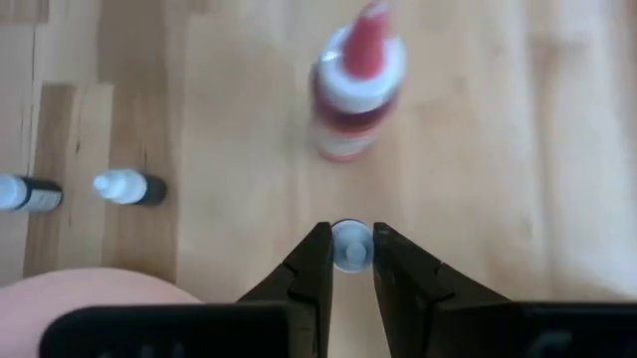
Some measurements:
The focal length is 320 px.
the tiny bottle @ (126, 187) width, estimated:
18 millimetres
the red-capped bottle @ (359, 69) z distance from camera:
101 millimetres
